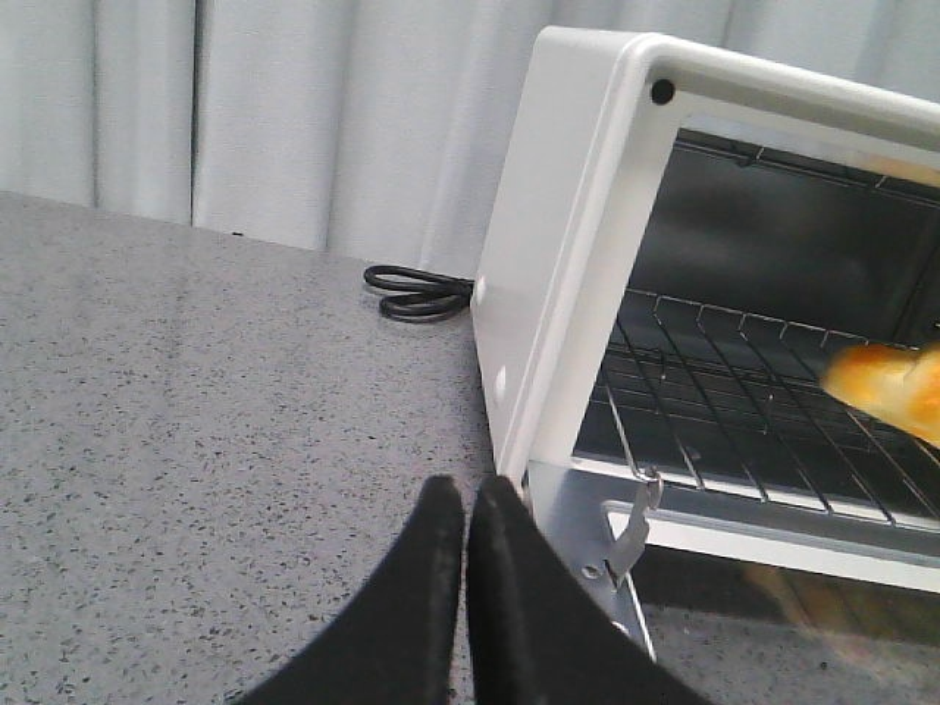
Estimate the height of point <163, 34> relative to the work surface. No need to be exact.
It's 14 centimeters up.
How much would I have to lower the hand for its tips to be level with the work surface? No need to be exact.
The drop is 12 centimeters.
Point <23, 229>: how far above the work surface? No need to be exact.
It's 0 centimeters up.
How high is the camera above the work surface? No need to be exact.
It's 20 centimeters up.
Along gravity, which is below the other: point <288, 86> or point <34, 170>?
It's point <34, 170>.
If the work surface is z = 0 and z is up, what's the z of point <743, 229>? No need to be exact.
Its height is 11 centimeters.
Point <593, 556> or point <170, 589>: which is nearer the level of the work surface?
It's point <170, 589>.
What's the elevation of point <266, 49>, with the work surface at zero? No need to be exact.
It's 15 centimeters up.
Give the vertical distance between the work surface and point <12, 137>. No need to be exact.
It's 5 centimeters up.
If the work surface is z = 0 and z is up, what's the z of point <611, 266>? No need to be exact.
Its height is 13 centimeters.
